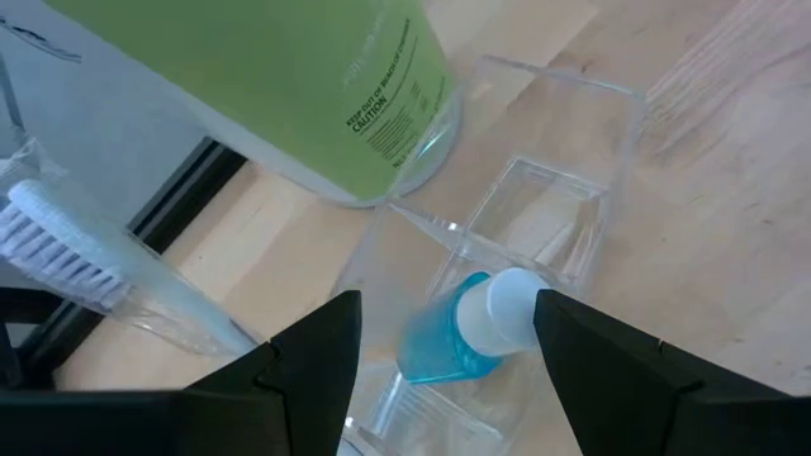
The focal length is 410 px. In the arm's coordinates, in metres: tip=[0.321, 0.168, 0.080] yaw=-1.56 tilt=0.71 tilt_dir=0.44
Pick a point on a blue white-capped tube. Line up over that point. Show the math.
Blue white-capped tube: pixel (442, 348)
Spot straight below the gripper: (458, 308)
Error right in the image ≈ -0.010 m
Error up in the image ≈ -0.011 m
Image right, in the arm's axes = (cos(yaw), sin(yaw)) = (cos(-1.56), sin(-1.56)) = (0.011, -1.000)
Image up, in the arm's axes = (-sin(yaw), cos(yaw)) = (1.000, 0.011)
Move = error right × image right + error up × image up = -0.010 × (0.011, -1.000) + (-0.011) × (1.000, 0.011) = (-0.011, 0.010) m
New position = tip + move = (0.321, 0.168) + (-0.011, 0.010) = (0.310, 0.178) m
Distance to move = √((-0.011)² + 0.010²) = 0.015 m
Lined up before moving (within 0.02 m)? 0.015 < 0.02, so yes
